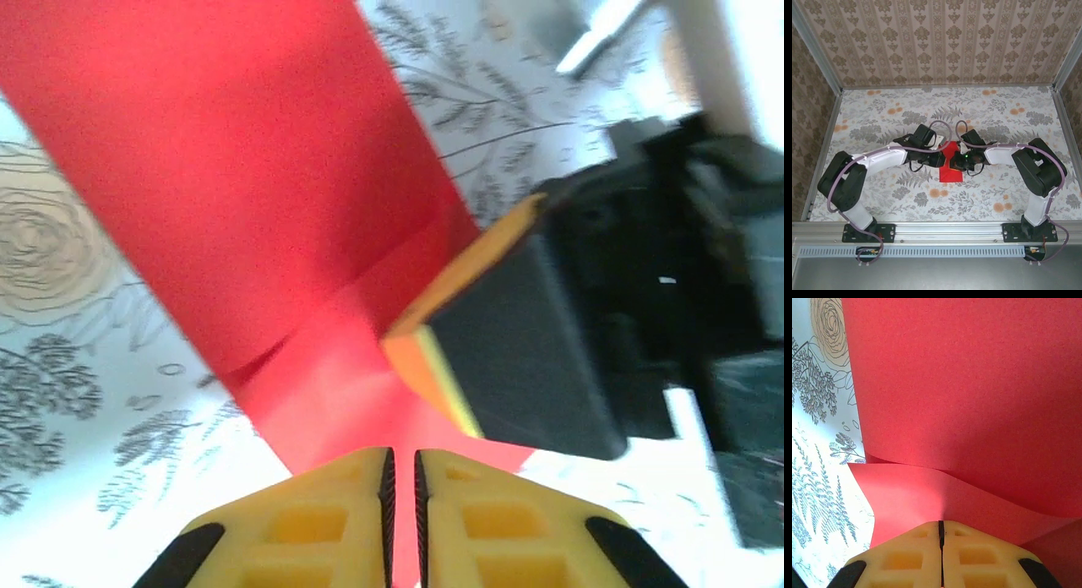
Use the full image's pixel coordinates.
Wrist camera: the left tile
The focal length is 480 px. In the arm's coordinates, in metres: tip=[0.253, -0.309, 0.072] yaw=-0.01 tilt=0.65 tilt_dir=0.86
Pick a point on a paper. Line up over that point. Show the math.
Paper: at (233, 159)
Where the gripper would land: (322, 413)
Offset right in the picture ≈ -0.025 m
Offset up in the picture ≈ 0.074 m
Picture right, in the arm's axes = (cos(yaw), sin(yaw)) = (cos(-0.01), sin(-0.01)) = (1.000, -0.010)
Picture up, in the arm's axes = (-sin(yaw), cos(yaw)) = (0.010, 1.000)
Move = offset right × picture right + offset up × picture up = -0.025 × (1.000, -0.010) + 0.074 × (0.010, 1.000) = (-0.024, 0.074) m
New position = tip + move = (0.253, -0.309) + (-0.024, 0.074) = (0.229, -0.235) m
Length of the move = √((-0.024)² + 0.074²) = 0.078 m
Lined up before moving (within 0.02 m)? 0.078 ≥ 0.02, so no
